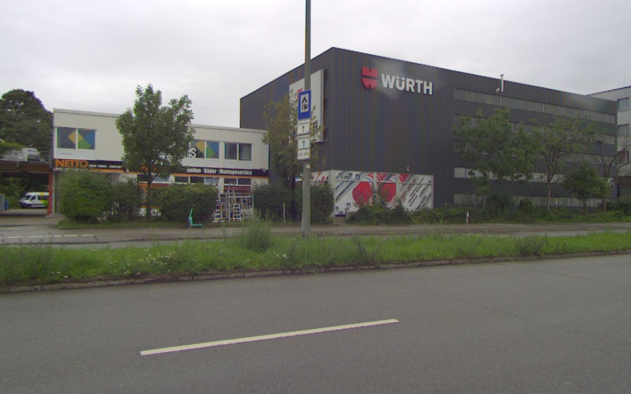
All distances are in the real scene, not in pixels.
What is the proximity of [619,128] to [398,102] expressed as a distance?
37250mm

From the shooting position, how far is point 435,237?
1148 centimetres

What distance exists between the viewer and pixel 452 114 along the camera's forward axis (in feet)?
135

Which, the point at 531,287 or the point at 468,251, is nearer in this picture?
the point at 531,287

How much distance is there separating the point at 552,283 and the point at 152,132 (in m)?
20.9

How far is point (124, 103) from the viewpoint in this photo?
25317 millimetres

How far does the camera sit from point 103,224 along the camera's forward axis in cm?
2197

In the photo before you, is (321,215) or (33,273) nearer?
(33,273)

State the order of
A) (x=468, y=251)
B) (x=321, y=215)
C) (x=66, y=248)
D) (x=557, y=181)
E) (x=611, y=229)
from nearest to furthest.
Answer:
(x=66, y=248)
(x=468, y=251)
(x=611, y=229)
(x=321, y=215)
(x=557, y=181)

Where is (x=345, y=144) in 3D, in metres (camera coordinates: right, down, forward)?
(2.24, -3.80, 35.27)

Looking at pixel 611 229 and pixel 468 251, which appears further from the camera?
pixel 611 229

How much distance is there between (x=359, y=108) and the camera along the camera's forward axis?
36.0 meters

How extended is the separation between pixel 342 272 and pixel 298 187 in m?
20.6

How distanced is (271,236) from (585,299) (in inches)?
216

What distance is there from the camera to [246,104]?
161ft

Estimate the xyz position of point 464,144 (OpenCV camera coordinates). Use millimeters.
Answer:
(12102, -4107, 39028)

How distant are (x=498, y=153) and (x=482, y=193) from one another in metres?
3.50

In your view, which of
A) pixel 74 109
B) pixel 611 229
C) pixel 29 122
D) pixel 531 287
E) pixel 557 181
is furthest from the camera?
pixel 29 122

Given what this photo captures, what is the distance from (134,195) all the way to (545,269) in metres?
20.5

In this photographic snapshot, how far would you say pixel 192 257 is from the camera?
790cm

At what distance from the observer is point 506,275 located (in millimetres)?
8734

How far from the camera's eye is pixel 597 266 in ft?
34.3

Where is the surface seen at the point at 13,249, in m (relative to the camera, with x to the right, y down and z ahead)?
(-4.69, 0.78, 6.94)
